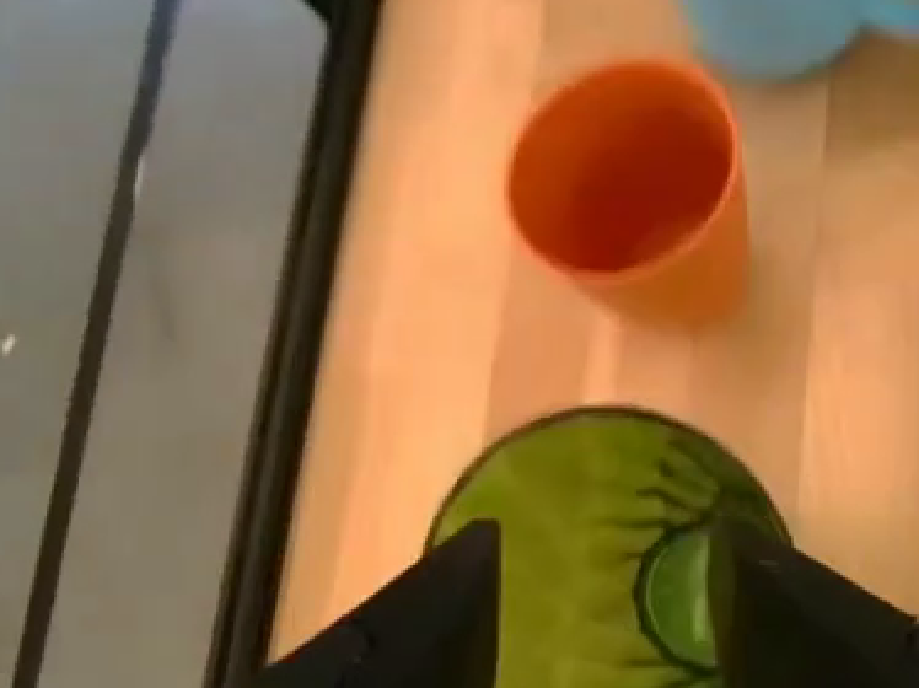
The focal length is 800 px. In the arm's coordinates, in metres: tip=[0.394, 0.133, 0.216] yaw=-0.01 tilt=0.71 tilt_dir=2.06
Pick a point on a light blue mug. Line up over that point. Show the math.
Light blue mug: pixel (780, 15)
Where the gripper would land: (782, 600)
Offset right in the image ≈ 0.022 m
Offset up in the image ≈ 0.225 m
Image right, in the arm's axes = (cos(yaw), sin(yaw)) = (cos(-0.01), sin(-0.01)) = (1.000, -0.010)
Image up, in the arm's axes = (-sin(yaw), cos(yaw)) = (0.010, 1.000)
Move = offset right · image right + offset up · image up = 0.022 · (1.000, -0.010) + 0.225 · (0.010, 1.000) = (0.024, 0.225) m
New position = tip + move = (0.394, 0.133) + (0.024, 0.225) = (0.418, 0.358) m
Distance to move = √(0.024² + 0.225²) = 0.226 m
Lined up before moving (within 0.02 m)? 0.226 ≥ 0.02, so no
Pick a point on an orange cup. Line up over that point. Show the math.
Orange cup: pixel (625, 170)
Where the gripper would land: (782, 600)
Offset right in the image ≈ -0.038 m
Offset up in the image ≈ 0.157 m
Image right, in the arm's axes = (cos(yaw), sin(yaw)) = (cos(-0.01), sin(-0.01)) = (1.000, -0.010)
Image up, in the arm's axes = (-sin(yaw), cos(yaw)) = (0.010, 1.000)
Move = offset right · image right + offset up · image up = -0.038 · (1.000, -0.010) + 0.157 · (0.010, 1.000) = (-0.036, 0.157) m
New position = tip + move = (0.394, 0.133) + (-0.036, 0.157) = (0.358, 0.290) m
Distance to move = √((-0.036)² + 0.157²) = 0.161 m
Lined up before moving (within 0.02 m)? 0.161 ≥ 0.02, so no
